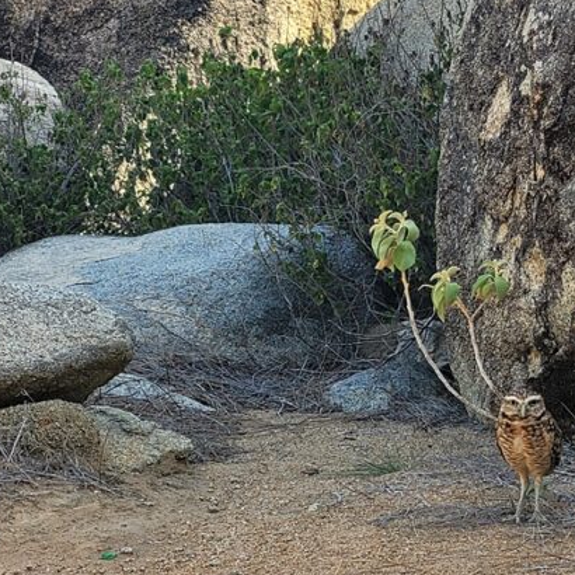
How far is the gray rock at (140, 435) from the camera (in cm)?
563.7
